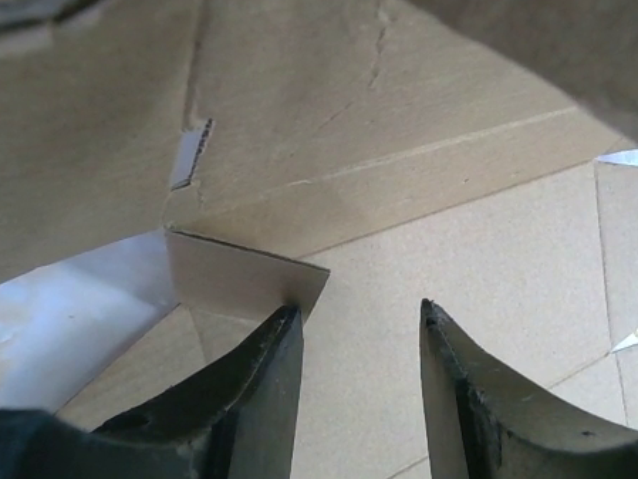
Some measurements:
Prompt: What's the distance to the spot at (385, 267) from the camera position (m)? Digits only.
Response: 0.198

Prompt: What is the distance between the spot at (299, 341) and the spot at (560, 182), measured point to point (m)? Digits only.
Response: 0.150

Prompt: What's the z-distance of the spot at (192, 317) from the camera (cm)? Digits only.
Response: 17.3

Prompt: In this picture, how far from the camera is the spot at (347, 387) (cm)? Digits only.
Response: 19.5

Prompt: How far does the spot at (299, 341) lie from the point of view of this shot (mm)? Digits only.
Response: 140

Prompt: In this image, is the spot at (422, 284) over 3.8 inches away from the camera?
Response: yes

